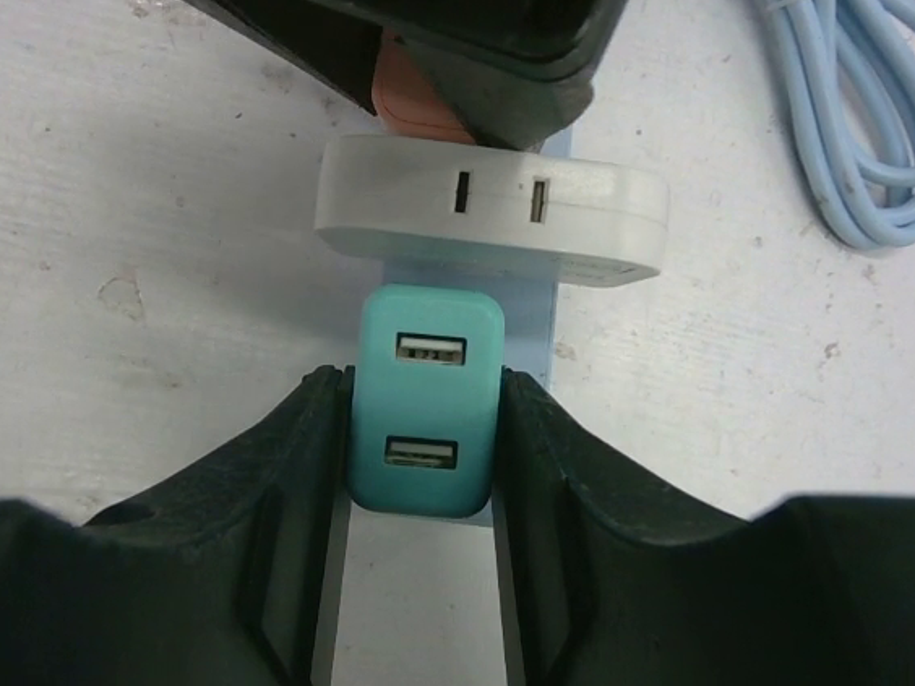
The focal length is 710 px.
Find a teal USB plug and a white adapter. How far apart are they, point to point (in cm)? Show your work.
Teal USB plug: pixel (427, 375), depth ≈ 12.7 cm
White adapter: pixel (471, 208), depth ≈ 12.4 cm
Gap in the image plane ≈ 3.1 cm
Depth gap = 12.7 − 12.4 = 0.3 cm
Straight-line distance = √(gap in the image plane² + depth gap²) = √(3.1² + 0.3²) = 3.1 cm
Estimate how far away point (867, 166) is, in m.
0.241
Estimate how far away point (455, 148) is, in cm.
12.3
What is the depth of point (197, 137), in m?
0.189
